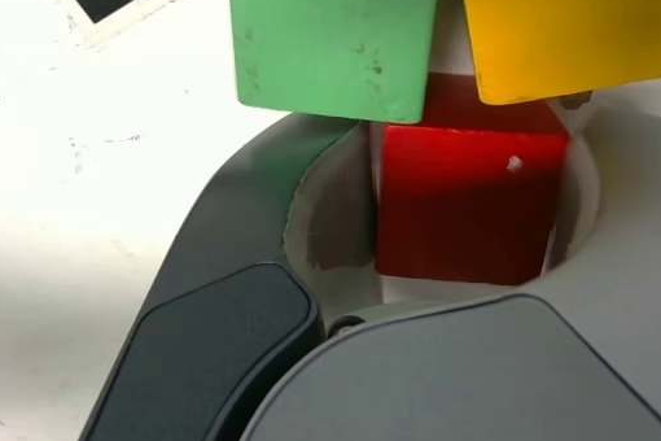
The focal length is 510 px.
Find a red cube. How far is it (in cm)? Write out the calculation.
Location: (471, 174)
Edge pixels: (381, 171), (558, 188)
Apparent size = √((558 − 381)² + (188 − 171)²) = 178 px
Actual size ≈ 3.9 cm
Distance from the camera = focal length × actual size ÷ apparent size = 510 × 3.9 ÷ 178 = 11.2 cm
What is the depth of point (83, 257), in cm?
19.7
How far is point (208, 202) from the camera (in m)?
0.089
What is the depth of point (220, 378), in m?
0.061
